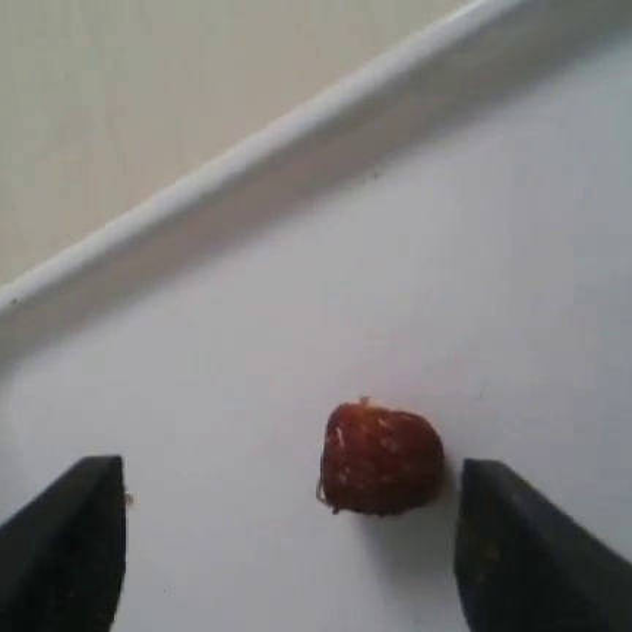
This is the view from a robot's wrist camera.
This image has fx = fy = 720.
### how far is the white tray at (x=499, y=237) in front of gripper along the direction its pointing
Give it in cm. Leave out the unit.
4

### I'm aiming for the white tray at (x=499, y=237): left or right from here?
right

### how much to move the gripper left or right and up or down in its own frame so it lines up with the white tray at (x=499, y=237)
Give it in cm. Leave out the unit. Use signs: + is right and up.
[4, 4]

